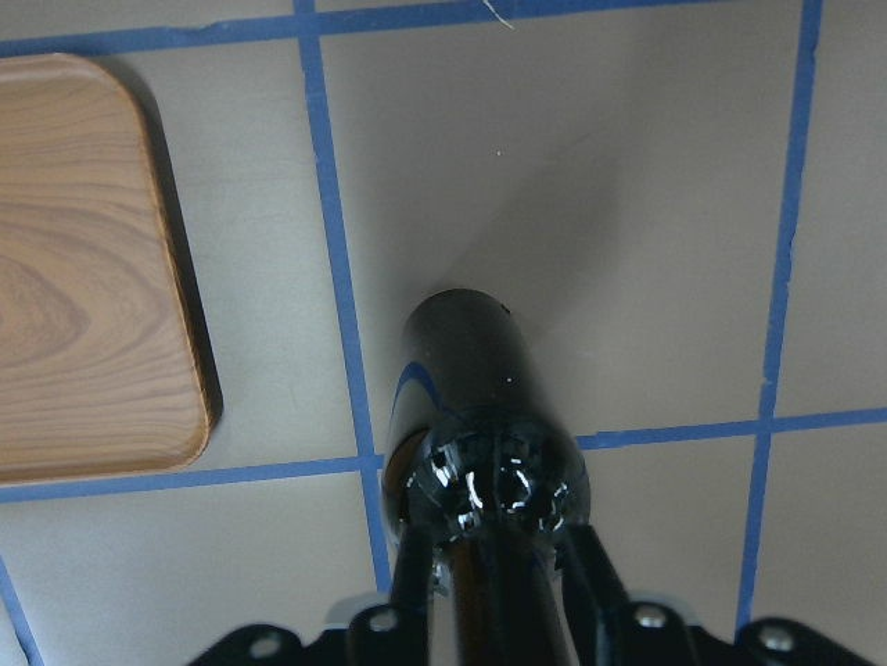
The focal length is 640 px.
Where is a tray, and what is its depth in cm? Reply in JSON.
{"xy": [85, 276], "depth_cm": 34.0}
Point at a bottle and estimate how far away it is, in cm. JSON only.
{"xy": [463, 360], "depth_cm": 25.9}
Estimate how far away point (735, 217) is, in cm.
34.3
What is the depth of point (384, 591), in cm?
42.3
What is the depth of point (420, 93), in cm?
31.6
